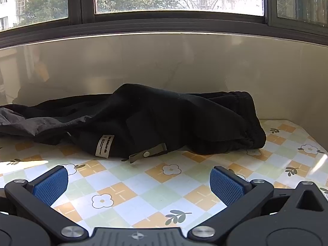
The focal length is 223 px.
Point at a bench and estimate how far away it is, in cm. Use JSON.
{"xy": [297, 154], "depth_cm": 46.0}
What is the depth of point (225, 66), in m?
0.65
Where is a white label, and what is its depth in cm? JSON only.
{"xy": [103, 145], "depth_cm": 51.8}
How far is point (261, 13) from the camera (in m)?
0.71
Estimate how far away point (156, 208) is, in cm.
36.1
